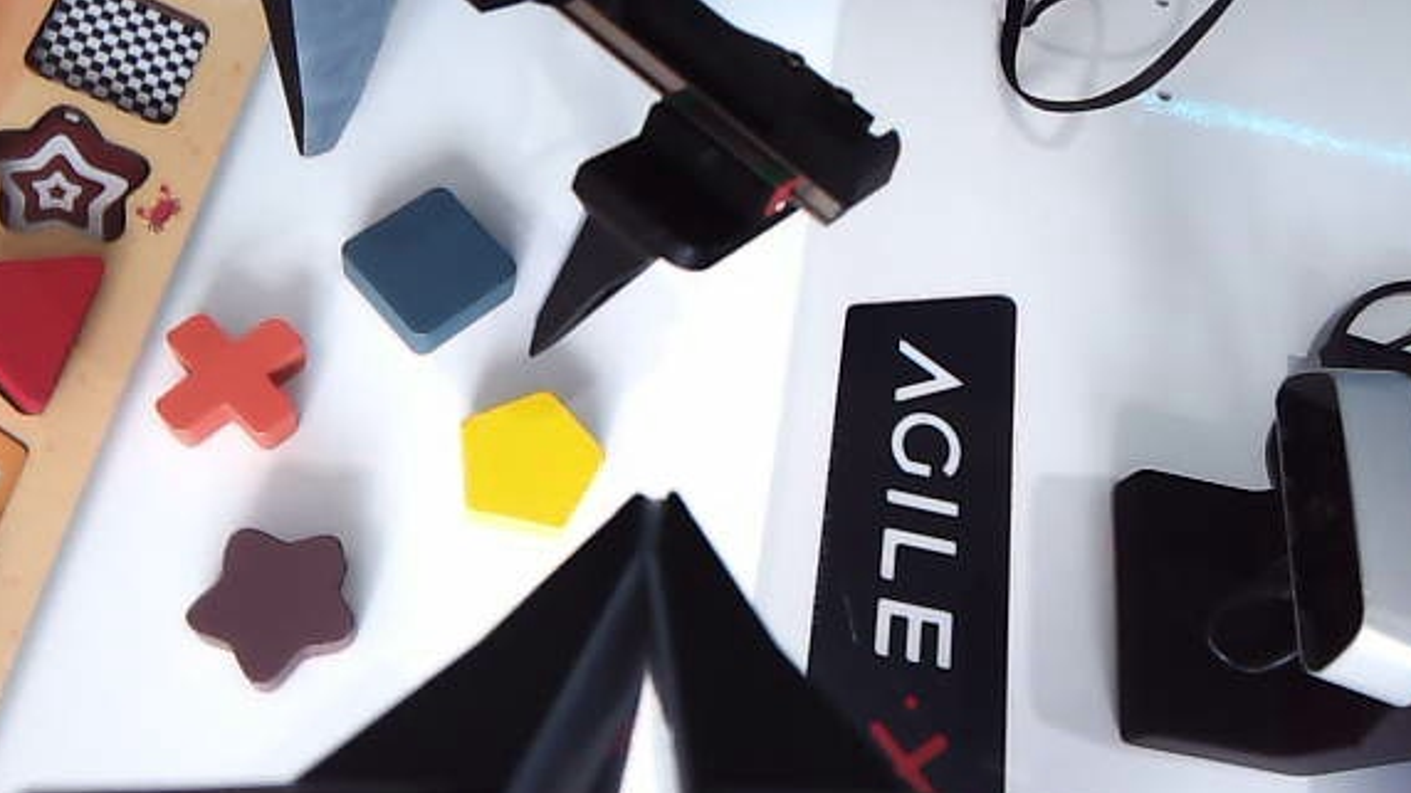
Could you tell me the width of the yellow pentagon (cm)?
4.3
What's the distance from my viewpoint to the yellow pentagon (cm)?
36.3
